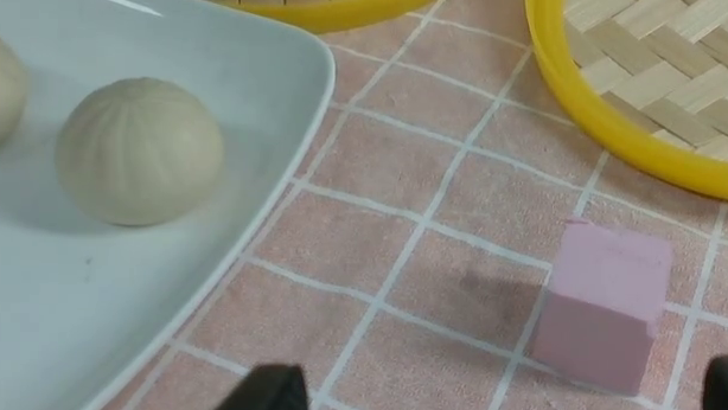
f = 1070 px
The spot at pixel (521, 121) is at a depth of 420mm.
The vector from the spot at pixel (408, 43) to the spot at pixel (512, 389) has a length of 182mm.
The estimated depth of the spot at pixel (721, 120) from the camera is 410mm.
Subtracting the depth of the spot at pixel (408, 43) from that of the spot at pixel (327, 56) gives -60mm.
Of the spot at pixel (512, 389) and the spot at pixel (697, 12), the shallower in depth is the spot at pixel (512, 389).
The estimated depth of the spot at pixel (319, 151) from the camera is 404mm.
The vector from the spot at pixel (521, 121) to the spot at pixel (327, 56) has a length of 82mm.
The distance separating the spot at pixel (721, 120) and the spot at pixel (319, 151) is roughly 157mm.
